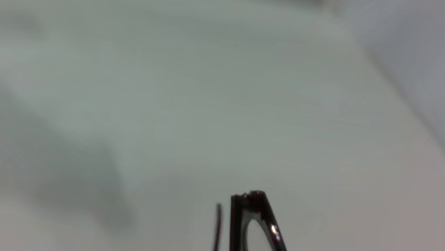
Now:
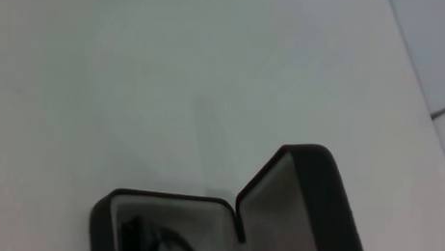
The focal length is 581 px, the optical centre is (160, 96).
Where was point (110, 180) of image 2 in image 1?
out of view
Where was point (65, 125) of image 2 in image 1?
out of view
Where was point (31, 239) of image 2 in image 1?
out of view
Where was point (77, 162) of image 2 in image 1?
out of view
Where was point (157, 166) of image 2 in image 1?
out of view
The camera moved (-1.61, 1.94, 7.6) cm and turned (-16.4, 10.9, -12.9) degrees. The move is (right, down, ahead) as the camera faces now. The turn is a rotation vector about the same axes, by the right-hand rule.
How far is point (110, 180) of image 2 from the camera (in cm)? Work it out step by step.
In image 1: out of view, so can't triangulate
Estimated depth ≈ 22.5 cm
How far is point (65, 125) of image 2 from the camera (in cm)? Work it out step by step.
In image 1: out of view, so can't triangulate
Estimated depth ≈ 22.3 cm
